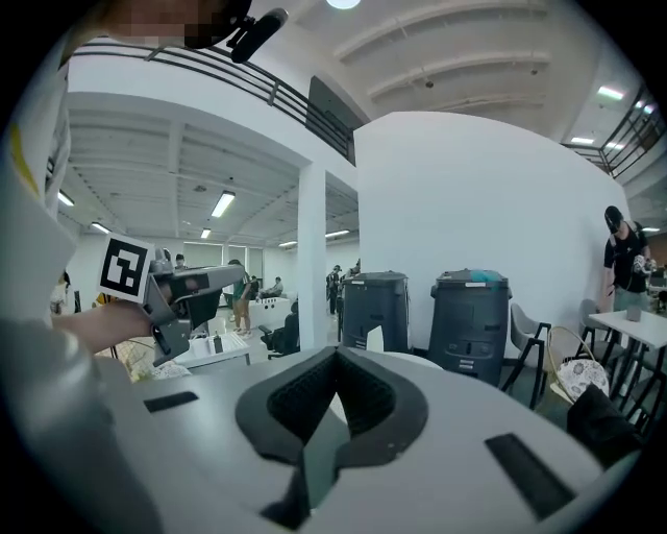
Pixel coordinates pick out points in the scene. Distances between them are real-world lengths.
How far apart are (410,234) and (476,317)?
1.295 meters

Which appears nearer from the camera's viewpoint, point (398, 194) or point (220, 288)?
point (220, 288)

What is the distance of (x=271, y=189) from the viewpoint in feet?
8.424

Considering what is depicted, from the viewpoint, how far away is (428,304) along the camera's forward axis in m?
1.717

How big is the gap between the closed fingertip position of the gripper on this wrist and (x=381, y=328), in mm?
1321

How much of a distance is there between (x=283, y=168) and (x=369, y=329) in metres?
2.374

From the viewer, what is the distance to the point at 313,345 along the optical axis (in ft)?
5.084

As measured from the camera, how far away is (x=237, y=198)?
2.696 meters

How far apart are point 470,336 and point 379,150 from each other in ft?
8.608

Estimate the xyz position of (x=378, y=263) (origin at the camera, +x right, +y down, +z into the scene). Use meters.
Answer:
(0.611, -0.052, 2.145)

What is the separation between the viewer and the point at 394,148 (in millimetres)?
1935

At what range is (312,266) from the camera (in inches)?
61.89

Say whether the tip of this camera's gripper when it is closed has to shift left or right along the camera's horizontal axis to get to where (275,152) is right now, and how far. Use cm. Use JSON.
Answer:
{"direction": "left", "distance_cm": 61.5}

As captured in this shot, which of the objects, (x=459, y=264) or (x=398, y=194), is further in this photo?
(x=398, y=194)

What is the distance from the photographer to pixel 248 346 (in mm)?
1101

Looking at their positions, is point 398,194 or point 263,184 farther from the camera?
point 263,184

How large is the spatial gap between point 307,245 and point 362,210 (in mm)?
1186

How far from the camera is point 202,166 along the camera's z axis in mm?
1602

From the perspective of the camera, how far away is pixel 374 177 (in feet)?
7.105

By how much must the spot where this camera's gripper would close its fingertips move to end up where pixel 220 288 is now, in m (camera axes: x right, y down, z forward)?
(-0.148, -0.024, 0.079)

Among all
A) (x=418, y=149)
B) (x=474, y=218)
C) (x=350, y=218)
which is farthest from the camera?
(x=350, y=218)

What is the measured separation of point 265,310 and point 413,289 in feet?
12.256

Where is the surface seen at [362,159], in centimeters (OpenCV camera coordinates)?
(45.2, -179.3, 229.9)

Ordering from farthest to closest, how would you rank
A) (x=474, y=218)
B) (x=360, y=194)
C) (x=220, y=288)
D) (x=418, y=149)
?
1. (x=360, y=194)
2. (x=418, y=149)
3. (x=474, y=218)
4. (x=220, y=288)

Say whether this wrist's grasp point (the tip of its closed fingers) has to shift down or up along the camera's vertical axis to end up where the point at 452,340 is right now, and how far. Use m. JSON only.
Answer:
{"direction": "down", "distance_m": 0.470}

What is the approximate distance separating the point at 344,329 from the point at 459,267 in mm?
1444

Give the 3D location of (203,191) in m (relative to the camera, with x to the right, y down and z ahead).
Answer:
(-1.835, -1.061, 1.705)
